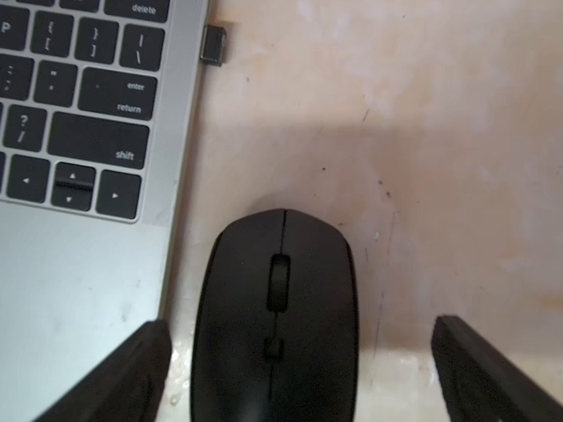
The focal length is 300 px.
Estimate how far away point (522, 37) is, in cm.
12.4
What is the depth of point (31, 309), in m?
0.119
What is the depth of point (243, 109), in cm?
12.7
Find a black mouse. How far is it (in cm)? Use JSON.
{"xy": [275, 335], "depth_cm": 9.7}
